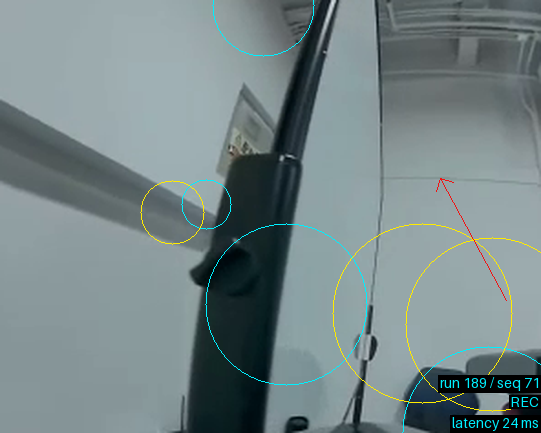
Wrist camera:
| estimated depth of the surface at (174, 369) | 1.24 metres |
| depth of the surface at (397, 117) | 2.18 metres |
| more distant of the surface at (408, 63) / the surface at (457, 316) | The surface at (408, 63) |
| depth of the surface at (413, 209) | 1.85 metres |
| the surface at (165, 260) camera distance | 1.28 metres |
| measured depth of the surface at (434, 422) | 1.01 metres |
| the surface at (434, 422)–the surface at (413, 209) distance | 1.46 metres |
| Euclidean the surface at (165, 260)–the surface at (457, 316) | 1.76 metres |
